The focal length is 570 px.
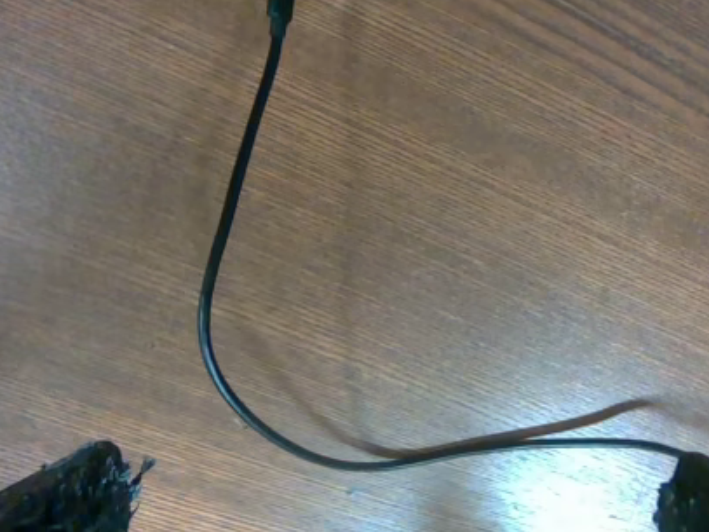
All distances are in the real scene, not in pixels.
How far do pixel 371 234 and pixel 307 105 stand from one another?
0.213 ft

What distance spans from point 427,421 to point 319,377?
5.8cm

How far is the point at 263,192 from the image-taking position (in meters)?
0.261

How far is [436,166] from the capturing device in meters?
0.262

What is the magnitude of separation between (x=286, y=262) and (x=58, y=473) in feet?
0.609

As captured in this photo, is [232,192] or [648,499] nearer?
[232,192]

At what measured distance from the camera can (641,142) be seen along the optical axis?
0.866 feet

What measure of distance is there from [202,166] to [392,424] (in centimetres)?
15.0

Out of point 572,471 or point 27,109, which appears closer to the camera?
point 27,109

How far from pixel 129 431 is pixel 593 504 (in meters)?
0.235

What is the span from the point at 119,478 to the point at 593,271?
0.776 feet

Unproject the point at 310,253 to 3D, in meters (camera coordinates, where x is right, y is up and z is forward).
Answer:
(-0.019, 0.006, 0.265)

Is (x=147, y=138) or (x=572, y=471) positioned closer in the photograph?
(x=147, y=138)

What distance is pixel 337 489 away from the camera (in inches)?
11.02

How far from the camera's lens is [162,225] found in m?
0.262

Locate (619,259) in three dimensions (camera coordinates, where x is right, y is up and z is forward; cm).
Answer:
(13.2, 0.3, 27.0)

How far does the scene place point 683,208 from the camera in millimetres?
268

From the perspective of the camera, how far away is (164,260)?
0.864 ft

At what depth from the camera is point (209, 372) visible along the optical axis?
0.886ft

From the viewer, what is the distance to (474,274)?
10.59 inches

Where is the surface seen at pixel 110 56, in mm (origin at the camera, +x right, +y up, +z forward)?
(-104, 90, 252)
